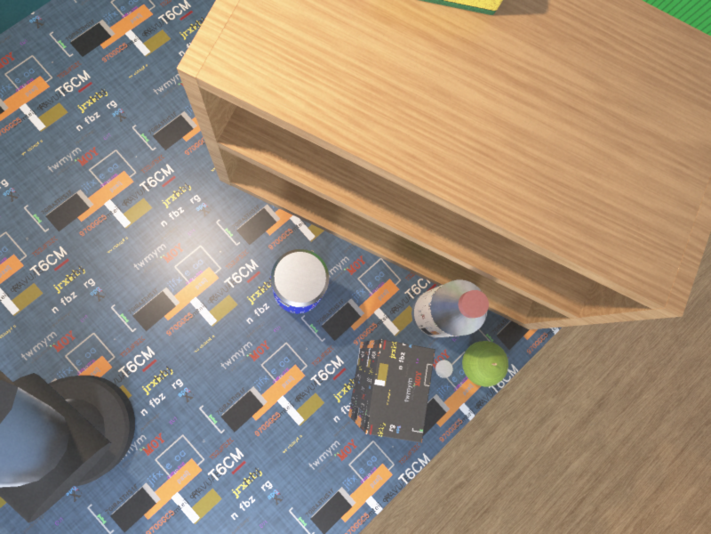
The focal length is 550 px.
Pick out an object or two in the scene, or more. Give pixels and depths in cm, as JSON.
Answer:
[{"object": "can", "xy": [299, 280], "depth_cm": 62.0}, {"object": "coin", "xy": [443, 368], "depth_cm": 74.7}, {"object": "bottle", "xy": [451, 310], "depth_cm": 62.1}, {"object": "box", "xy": [392, 389], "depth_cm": 57.5}]

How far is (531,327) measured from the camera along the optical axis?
758 mm

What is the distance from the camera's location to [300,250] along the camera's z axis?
627mm

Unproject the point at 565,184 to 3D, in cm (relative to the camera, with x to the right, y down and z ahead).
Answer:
(18.3, -7.2, 48.0)

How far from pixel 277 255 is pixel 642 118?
45.5cm

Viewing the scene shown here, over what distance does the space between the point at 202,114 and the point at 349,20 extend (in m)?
0.17

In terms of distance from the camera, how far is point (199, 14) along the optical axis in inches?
30.75

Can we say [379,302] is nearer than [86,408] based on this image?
No

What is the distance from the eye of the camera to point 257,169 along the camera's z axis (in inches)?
29.16

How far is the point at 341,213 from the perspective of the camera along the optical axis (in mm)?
746

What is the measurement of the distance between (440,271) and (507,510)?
1.04 m

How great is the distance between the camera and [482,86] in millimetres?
484

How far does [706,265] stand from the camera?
1688 mm

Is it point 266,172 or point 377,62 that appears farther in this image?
point 266,172

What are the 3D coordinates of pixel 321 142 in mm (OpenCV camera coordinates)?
(-29, -105, 467)

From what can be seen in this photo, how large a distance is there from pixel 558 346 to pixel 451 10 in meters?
1.29

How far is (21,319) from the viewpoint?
691mm

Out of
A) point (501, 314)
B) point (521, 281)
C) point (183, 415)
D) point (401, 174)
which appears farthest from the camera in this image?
point (501, 314)
